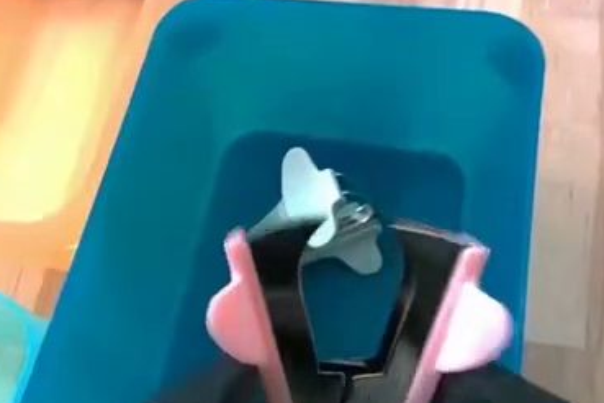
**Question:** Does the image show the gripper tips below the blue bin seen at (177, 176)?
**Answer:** yes

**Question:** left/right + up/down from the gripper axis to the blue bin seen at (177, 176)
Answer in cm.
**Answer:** left 5.5cm; up 2.4cm

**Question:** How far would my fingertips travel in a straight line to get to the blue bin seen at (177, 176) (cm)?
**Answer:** roughly 12.1cm

